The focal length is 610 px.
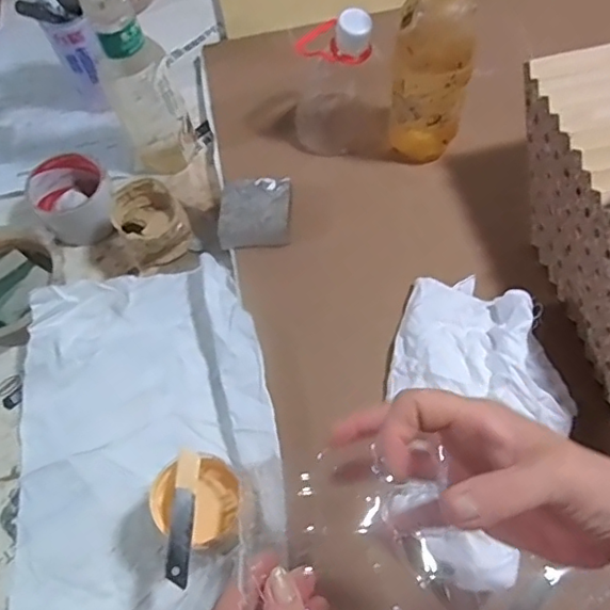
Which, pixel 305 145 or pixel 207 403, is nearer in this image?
pixel 207 403

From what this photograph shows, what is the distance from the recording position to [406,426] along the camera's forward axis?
296 millimetres

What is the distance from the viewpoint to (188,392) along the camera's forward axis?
1.854ft

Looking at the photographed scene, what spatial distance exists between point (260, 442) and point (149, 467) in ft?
0.351

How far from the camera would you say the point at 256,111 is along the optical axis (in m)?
0.696

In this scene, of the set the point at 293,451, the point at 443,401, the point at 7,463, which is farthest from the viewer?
the point at 7,463

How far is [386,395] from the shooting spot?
51.3 cm

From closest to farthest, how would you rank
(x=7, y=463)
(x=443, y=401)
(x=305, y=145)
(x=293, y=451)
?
1. (x=443, y=401)
2. (x=293, y=451)
3. (x=7, y=463)
4. (x=305, y=145)

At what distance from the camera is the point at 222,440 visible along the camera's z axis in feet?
1.764

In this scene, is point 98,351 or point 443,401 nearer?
point 443,401

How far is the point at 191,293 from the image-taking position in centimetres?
61.7

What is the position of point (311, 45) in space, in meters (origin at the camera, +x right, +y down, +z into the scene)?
(0.007, -0.244, 0.590)

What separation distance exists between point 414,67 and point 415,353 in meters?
0.259

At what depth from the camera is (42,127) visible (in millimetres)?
754

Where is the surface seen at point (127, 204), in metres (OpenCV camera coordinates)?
(-0.174, -0.098, 0.609)

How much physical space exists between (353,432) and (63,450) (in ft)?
1.037

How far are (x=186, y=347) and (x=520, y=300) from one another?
1.020ft

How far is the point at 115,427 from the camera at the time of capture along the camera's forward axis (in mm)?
550

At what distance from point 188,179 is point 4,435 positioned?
1.065 ft

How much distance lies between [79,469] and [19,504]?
0.196 ft

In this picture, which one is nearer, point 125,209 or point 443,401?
point 443,401

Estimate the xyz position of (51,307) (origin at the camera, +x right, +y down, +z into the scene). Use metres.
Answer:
(-0.240, 0.004, 0.585)

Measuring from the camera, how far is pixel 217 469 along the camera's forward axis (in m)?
0.491
